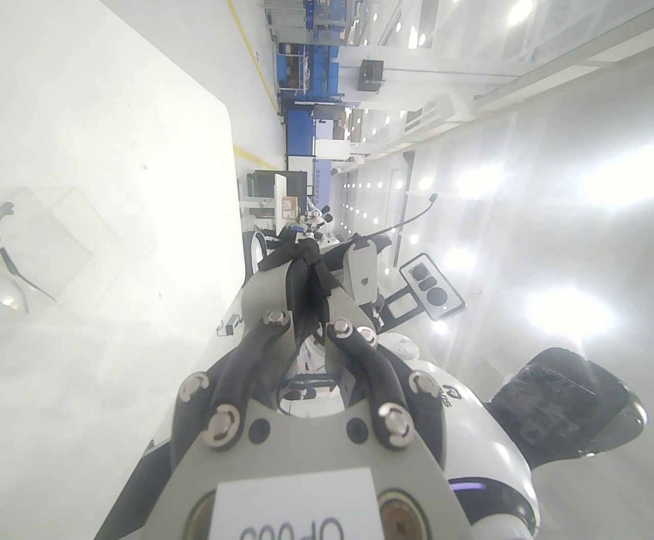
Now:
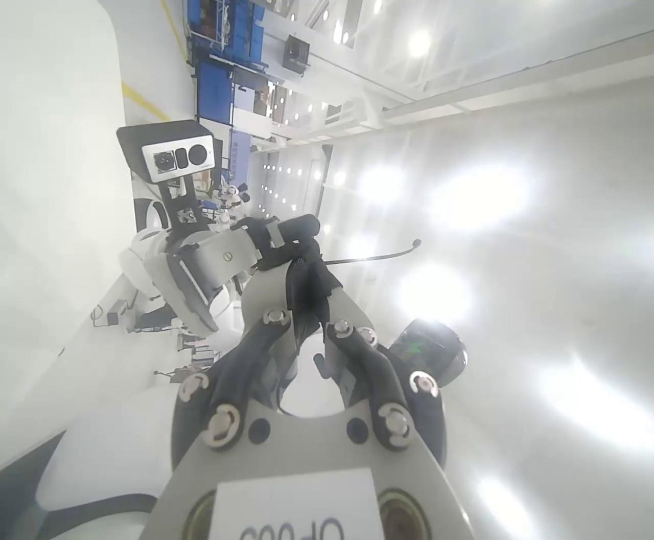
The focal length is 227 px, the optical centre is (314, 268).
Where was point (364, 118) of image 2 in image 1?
[451, 114]
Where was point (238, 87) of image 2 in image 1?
[318, 121]
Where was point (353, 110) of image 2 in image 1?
[436, 108]
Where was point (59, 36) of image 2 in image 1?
[197, 134]
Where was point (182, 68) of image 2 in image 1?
[274, 120]
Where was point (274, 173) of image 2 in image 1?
[354, 190]
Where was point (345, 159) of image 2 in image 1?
[430, 162]
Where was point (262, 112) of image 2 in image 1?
[341, 137]
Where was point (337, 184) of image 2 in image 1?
[423, 190]
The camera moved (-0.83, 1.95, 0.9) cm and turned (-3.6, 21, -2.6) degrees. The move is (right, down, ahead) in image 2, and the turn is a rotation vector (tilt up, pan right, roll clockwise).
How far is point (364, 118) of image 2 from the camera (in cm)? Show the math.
Same point in image 1: (451, 114)
Lens distortion: small
Without the rotation = (451, 114) rotated by (3.6, -21, 2.6) degrees = (364, 120)
Disparity in y = 120 - 118 = 2 px, too small to triangulate
Depth ≈ 507.2 cm
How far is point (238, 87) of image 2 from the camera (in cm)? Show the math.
Same point in image 1: (318, 121)
Lens distortion: small
Without the rotation = (318, 121) rotated by (3.6, -21, 2.6) degrees = (238, 88)
Disparity in y = 88 - 87 = 1 px, too small to triangulate
Depth ≈ 515.1 cm
